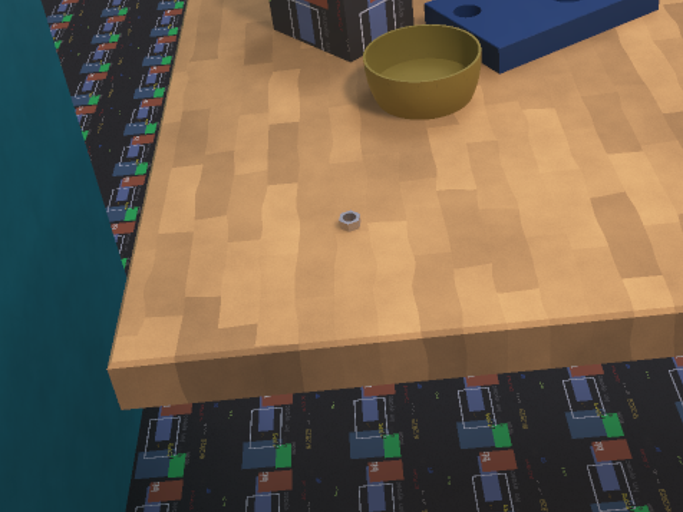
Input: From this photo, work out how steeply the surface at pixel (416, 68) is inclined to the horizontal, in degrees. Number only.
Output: 0
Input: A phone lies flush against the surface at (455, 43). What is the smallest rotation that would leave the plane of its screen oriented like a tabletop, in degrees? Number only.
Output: 84
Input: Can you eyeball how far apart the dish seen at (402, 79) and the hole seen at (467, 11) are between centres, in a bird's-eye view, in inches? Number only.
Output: 3
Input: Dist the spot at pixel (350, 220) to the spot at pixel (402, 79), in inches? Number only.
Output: 5
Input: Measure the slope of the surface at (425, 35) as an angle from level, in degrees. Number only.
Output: 86
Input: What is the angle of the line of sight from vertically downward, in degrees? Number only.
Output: 50
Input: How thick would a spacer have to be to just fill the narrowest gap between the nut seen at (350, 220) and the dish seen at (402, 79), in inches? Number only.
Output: 3
